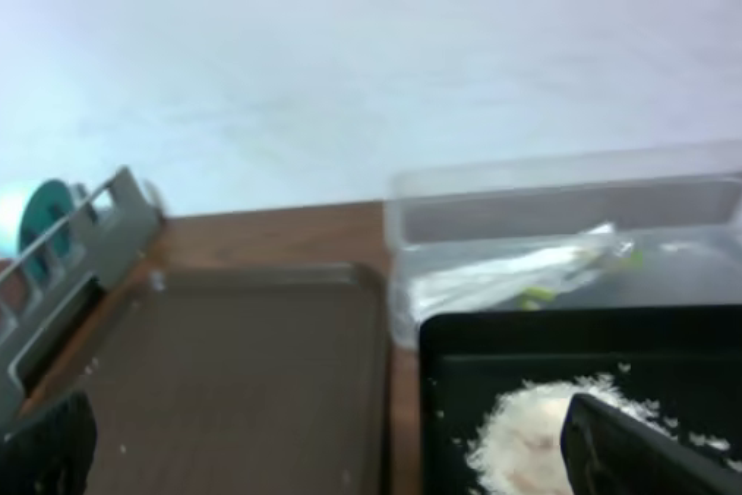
Measured along the approach axis, the fingertips are short of the black tray located at (x=709, y=356) by 22.1 cm.
With the gripper as reference, the black tray located at (x=709, y=356) sits to the right.
Projected onto the approach axis, the distance from the fingertips to the brown tray located at (x=230, y=366) comes to 27.5 cm.
Seen from the wrist camera, the brown tray located at (x=230, y=366) is offset from the fingertips by 8.4 cm left.
